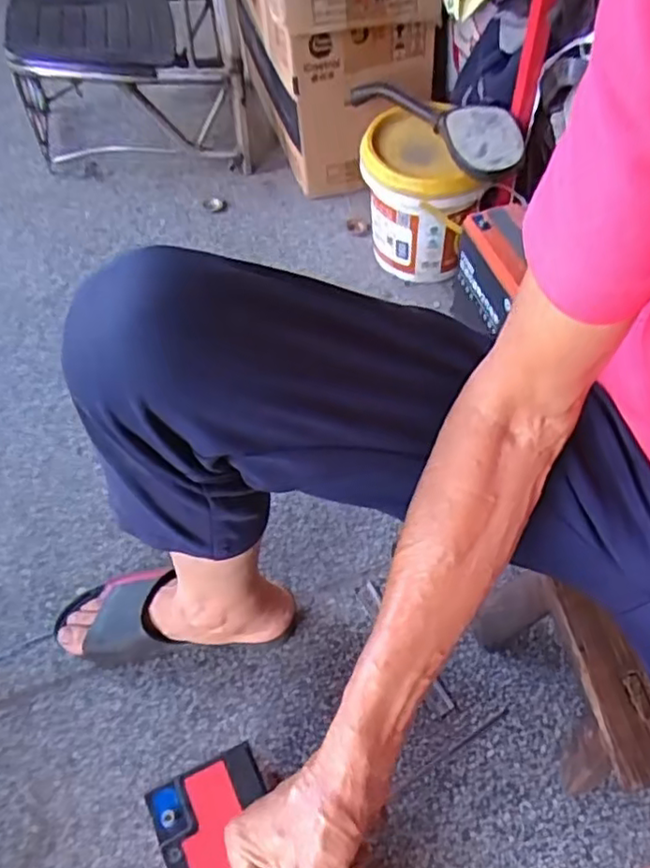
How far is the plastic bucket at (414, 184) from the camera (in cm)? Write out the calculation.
Edge pixels: (407, 111), (407, 282)
True size ≈ 23.7 cm
Apparent size = 282 − 111 = 171 px
Focal length ≈ 660 px
Depth = focal length × true size ÷ apparent size = 660 × 23.7 ÷ 171 = 91.5 cm
